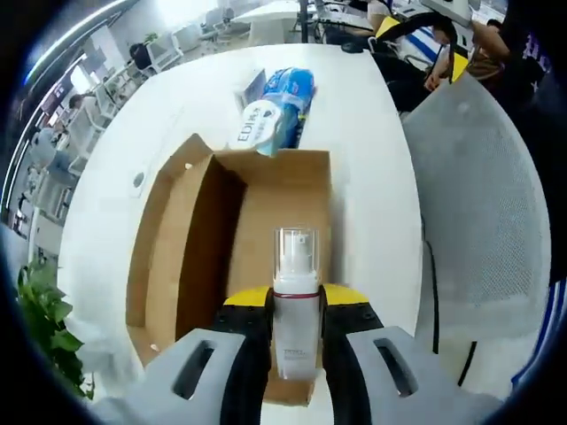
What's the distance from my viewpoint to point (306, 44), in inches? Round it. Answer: 22 inches.
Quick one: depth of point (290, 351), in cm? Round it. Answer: 10 centimeters.
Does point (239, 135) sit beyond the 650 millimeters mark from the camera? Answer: No.
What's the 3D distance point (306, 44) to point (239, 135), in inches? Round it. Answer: 25 inches.
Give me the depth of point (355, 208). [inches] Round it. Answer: 11 inches.
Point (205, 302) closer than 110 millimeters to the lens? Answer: No.
